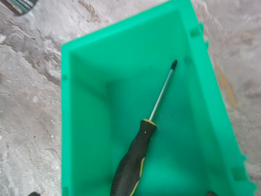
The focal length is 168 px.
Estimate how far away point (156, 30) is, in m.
0.153
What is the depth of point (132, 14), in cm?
24.5
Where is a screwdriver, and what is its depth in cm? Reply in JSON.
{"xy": [132, 163], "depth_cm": 17.0}
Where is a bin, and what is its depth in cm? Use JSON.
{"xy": [84, 127], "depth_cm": 16.2}
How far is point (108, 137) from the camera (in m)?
0.200
